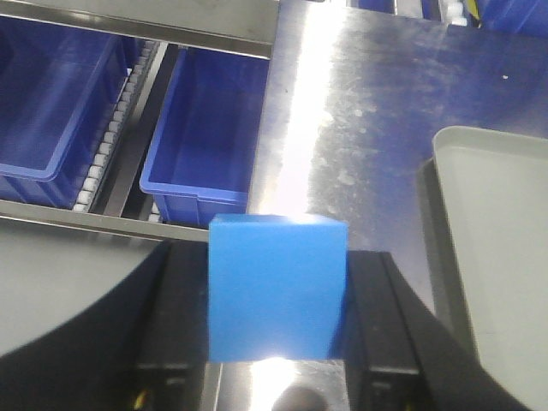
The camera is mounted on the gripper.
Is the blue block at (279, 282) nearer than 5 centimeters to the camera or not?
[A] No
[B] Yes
[A] No
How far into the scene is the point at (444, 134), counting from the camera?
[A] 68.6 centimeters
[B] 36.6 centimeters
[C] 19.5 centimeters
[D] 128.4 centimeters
[B] 36.6 centimeters
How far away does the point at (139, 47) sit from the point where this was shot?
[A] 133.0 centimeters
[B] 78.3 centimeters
[A] 133.0 centimeters
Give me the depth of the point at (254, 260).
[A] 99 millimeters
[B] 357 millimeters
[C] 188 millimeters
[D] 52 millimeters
[A] 99 millimeters
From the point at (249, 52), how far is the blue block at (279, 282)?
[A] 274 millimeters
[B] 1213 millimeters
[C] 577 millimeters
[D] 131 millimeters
[C] 577 millimeters
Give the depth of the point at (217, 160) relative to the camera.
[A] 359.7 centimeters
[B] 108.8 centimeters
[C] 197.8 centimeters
[B] 108.8 centimeters
